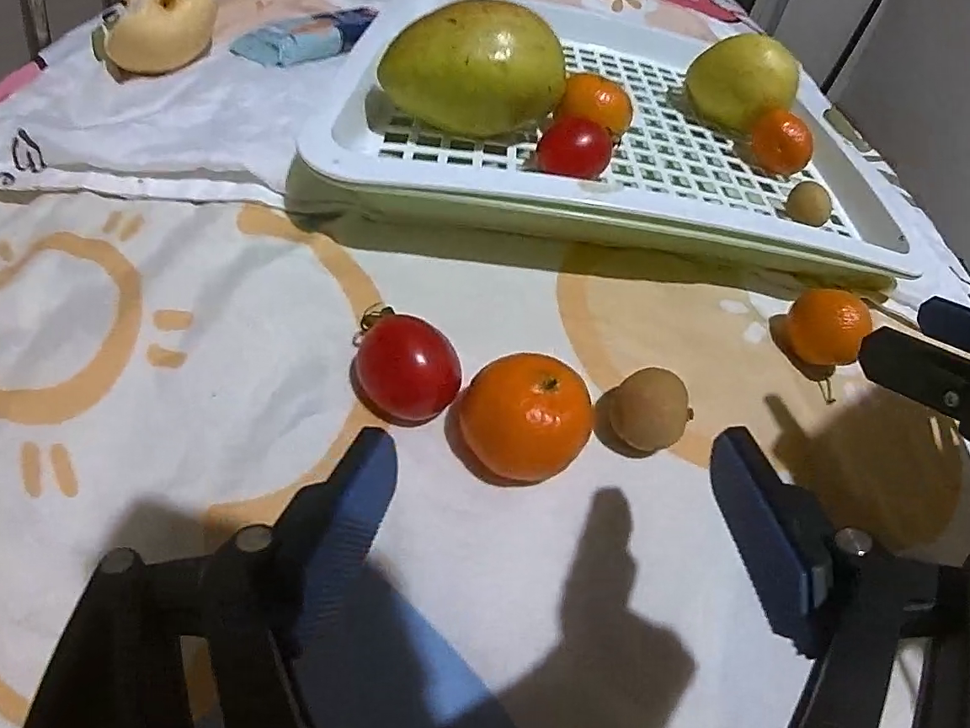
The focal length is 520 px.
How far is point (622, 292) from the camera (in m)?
0.210
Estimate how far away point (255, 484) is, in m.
0.124
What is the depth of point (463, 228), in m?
0.213
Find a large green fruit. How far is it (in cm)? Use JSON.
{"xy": [477, 68], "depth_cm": 19.7}
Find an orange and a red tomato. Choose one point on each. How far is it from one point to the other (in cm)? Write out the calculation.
Orange: at (524, 414), depth ~ 13.2 cm
Red tomato: at (576, 148), depth ~ 21.0 cm
Difference in the image plane ~ 9.4 cm
Depth difference = 21.0 - 13.2 = 7.8 cm
Distance = sqrt(difference in the image plane**2 + depth difference**2) = sqrt(9.4**2 + 7.8**2) = 12.2 cm
